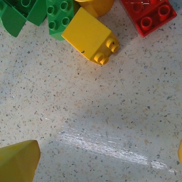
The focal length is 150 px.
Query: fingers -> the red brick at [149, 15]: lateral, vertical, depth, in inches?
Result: 1.4 in to the right / 3.0 in up / 3.0 in forward
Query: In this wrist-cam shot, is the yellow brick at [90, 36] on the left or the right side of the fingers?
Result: left
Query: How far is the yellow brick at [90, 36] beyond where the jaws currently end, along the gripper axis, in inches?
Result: about 2.7 in
